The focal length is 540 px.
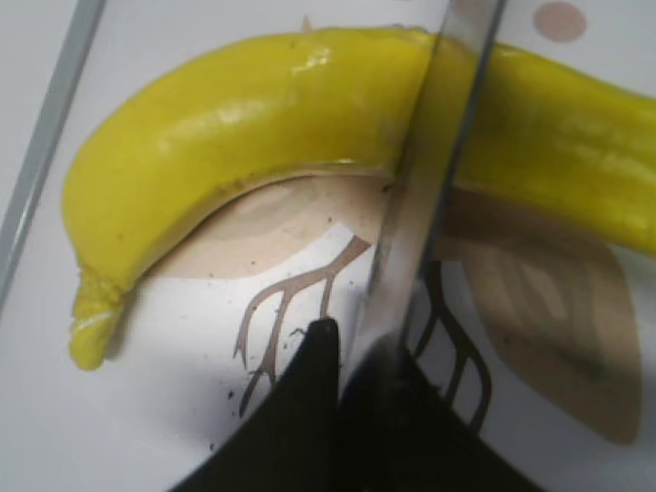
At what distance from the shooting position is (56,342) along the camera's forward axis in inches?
5.32

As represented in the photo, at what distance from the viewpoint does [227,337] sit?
130mm

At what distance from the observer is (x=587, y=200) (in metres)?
0.095

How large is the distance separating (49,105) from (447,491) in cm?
12.2

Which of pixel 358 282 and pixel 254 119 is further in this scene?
pixel 358 282

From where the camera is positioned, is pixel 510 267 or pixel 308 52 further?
pixel 510 267

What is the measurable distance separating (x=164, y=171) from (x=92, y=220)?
0.018 metres

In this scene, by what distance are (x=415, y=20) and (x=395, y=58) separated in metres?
0.034

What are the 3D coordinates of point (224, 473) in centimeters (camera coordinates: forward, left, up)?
(6.8, 1.3, -2.8)

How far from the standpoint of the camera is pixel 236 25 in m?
0.125

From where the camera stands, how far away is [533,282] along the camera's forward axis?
0.121m

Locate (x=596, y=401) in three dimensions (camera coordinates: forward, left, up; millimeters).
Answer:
(122, -60, -35)

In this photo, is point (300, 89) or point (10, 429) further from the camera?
point (10, 429)

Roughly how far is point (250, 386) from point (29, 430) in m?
0.057

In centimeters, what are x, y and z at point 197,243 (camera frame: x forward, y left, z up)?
(12.9, 3.1, 0.1)

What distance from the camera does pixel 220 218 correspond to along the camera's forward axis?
0.128m

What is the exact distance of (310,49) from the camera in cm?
9.3

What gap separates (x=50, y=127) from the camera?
0.435 feet

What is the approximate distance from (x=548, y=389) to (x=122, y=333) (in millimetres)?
100

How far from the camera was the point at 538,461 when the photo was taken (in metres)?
0.125

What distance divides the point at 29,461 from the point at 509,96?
139 millimetres
